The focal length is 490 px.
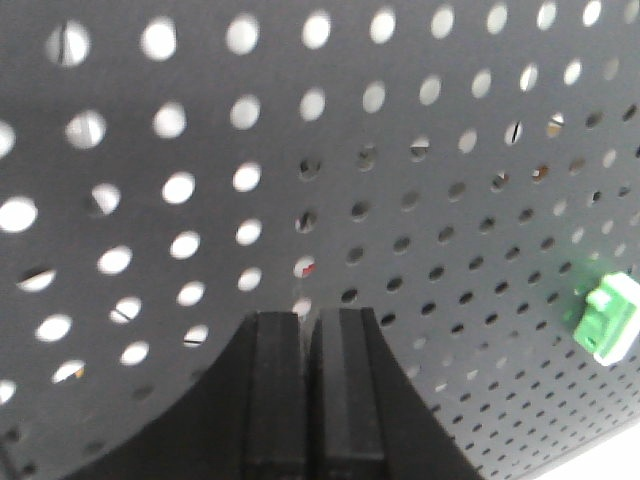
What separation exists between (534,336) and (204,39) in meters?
0.187

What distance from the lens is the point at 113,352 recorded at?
0.133 meters

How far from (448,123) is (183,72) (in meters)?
0.074

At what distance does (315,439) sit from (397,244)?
86 millimetres

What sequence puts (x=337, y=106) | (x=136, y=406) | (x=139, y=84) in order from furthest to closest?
(x=136, y=406) → (x=337, y=106) → (x=139, y=84)

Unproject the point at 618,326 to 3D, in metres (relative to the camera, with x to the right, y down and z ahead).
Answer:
(0.130, 0.045, 0.208)

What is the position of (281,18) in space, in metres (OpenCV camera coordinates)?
(-0.006, -0.043, 0.108)

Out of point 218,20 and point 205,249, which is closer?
point 218,20

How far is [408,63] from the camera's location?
0.410 feet

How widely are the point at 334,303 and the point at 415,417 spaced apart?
8.0 centimetres

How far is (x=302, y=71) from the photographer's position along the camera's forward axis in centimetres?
11.5

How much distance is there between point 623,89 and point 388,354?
128mm

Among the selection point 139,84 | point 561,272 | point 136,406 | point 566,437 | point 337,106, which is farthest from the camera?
point 566,437

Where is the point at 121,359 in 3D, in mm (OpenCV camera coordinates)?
(-51, 38, 135)

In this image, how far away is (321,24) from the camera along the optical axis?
0.112 m

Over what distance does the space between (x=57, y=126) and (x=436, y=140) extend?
0.313 feet

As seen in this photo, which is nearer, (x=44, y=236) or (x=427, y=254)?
(x=44, y=236)

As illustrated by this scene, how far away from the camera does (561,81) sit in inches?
5.79

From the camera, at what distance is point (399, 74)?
12.5 centimetres

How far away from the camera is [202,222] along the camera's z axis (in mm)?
124

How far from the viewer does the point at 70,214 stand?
110 millimetres

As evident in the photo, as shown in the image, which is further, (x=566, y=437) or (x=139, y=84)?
(x=566, y=437)

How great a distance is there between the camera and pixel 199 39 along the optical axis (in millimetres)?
103
